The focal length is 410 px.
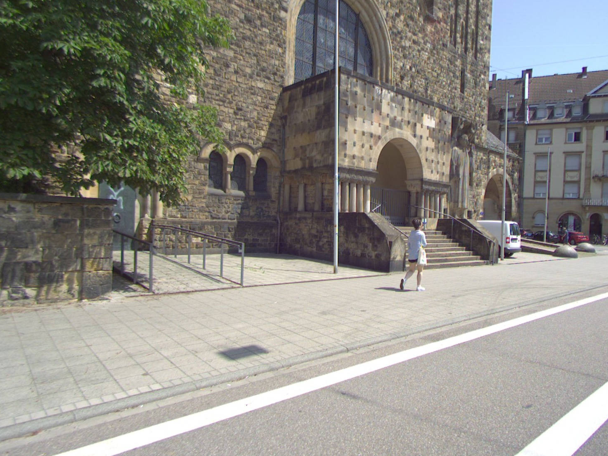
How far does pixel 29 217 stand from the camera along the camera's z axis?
6.71 metres

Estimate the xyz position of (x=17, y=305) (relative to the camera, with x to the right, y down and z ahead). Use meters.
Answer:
(-4.48, 1.16, 6.65)

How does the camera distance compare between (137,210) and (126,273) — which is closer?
(126,273)

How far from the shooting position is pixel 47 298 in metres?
6.90

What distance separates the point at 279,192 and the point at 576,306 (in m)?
11.8

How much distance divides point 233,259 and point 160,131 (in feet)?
23.5

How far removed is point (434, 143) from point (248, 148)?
8.32 meters

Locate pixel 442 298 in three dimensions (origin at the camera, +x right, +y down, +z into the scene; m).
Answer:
(2.88, 1.42, 8.41)

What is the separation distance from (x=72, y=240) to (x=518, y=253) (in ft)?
72.9

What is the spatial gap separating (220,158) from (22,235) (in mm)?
10123

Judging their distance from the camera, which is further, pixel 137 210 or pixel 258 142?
pixel 258 142

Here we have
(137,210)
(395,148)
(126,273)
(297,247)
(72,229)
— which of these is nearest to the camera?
(72,229)

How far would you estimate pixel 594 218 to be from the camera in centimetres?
5380

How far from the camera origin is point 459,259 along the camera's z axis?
15.8 metres

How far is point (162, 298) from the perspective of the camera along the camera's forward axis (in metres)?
7.62

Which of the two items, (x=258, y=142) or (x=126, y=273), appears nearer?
(x=126, y=273)

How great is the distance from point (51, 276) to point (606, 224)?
61.2m

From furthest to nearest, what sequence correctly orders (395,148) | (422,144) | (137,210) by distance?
(395,148) → (422,144) → (137,210)

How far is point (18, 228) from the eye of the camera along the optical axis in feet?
21.8

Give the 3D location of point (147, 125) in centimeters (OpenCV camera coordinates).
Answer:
(-275, -174, 742)

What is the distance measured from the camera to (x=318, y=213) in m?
15.5

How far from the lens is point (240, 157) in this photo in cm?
1683

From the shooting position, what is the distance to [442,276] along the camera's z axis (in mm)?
11899
